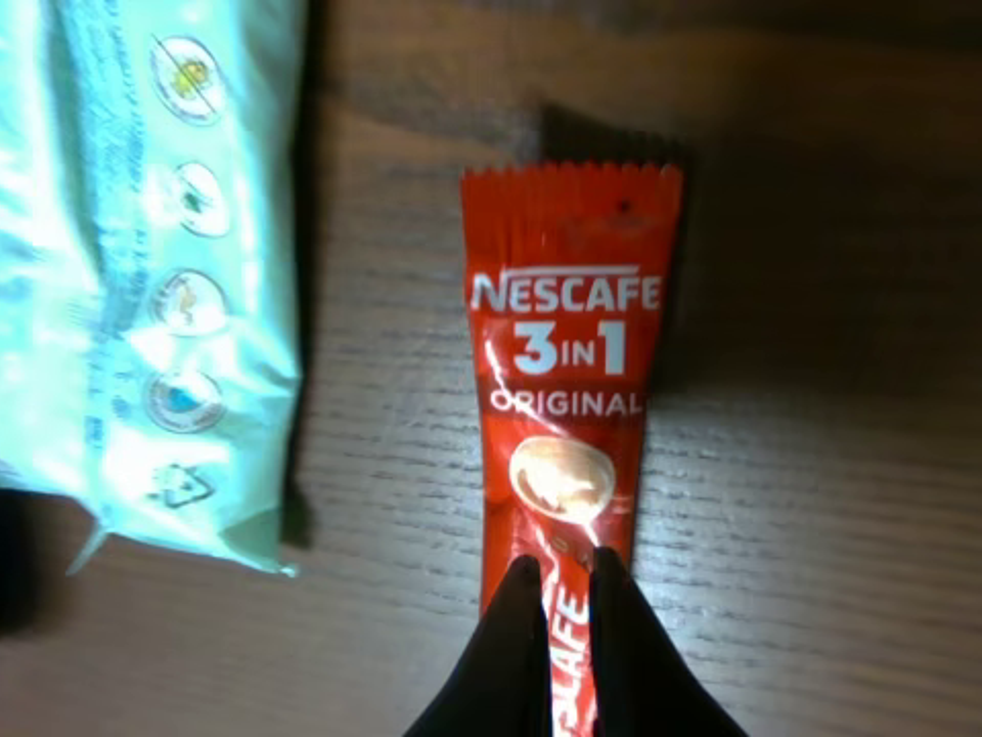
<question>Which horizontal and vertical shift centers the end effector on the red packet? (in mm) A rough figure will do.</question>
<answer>3 right, 49 up</answer>
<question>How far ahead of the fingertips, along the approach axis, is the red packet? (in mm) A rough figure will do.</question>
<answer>28</answer>
